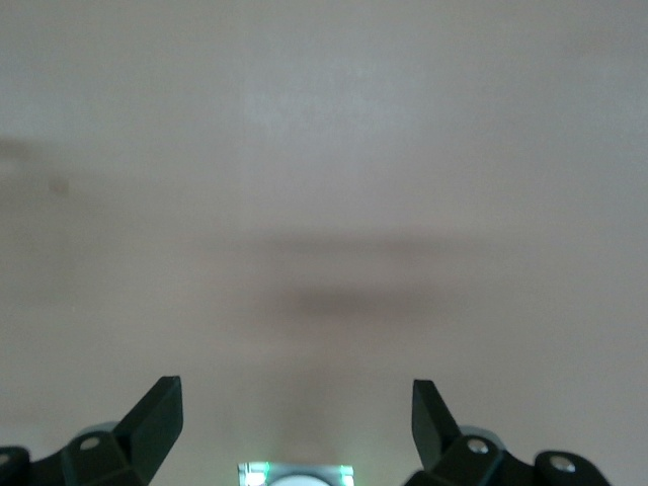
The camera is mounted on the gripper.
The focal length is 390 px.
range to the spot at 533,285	57.9 cm
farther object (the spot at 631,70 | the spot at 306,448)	the spot at 306,448
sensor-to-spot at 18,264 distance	60.4 cm
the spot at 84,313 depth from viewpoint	61.8 cm
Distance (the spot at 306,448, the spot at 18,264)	54.6 cm
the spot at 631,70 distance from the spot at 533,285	31.1 cm
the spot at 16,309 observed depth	62.1 cm
